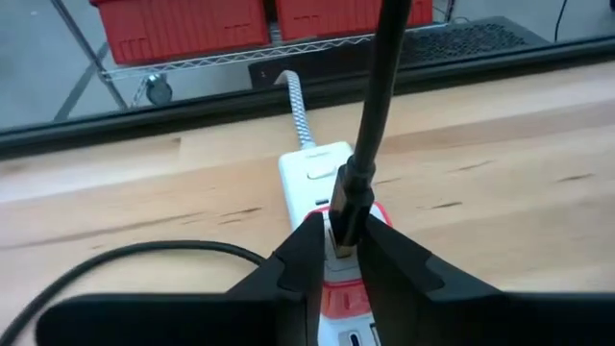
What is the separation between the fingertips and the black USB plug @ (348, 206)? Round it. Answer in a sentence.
The black USB plug @ (348, 206) is 2 cm away.
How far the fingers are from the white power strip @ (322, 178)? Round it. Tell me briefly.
About 5 cm from the white power strip @ (322, 178).
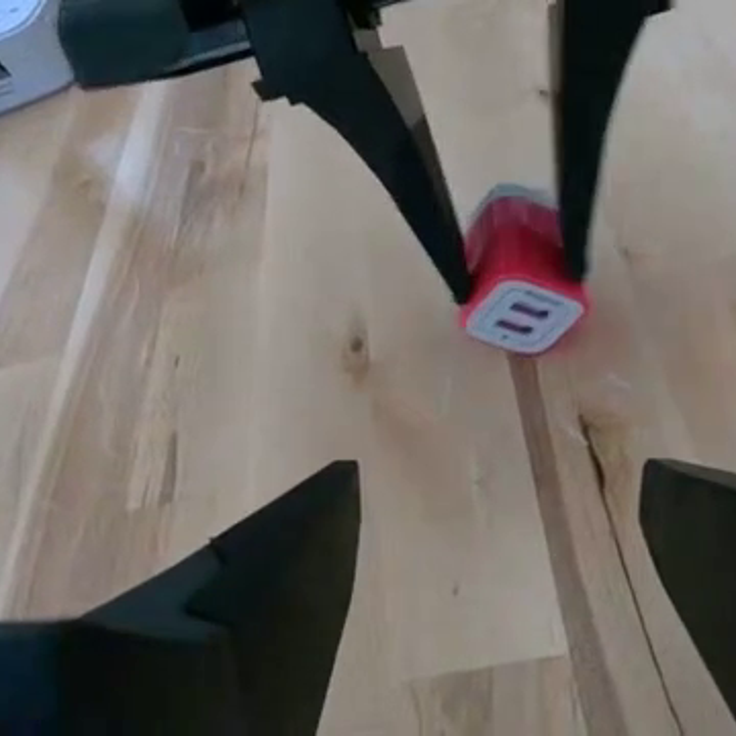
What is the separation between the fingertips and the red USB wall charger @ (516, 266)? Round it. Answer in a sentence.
The red USB wall charger @ (516, 266) is 9 cm away.
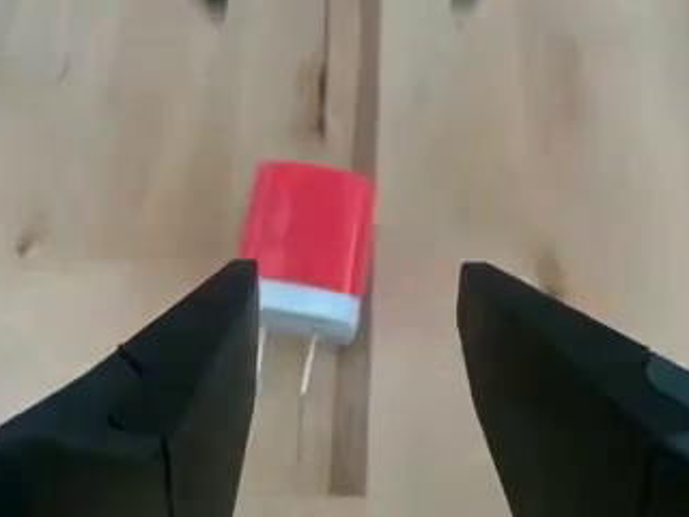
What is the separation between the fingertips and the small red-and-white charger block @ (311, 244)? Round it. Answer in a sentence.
The small red-and-white charger block @ (311, 244) is 6 cm away.
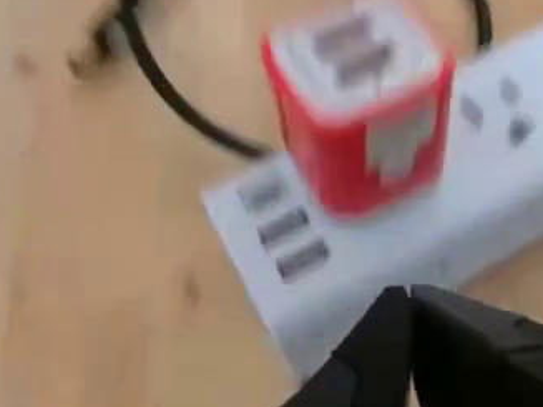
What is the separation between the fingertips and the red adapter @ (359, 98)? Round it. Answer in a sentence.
The red adapter @ (359, 98) is 4 cm away.
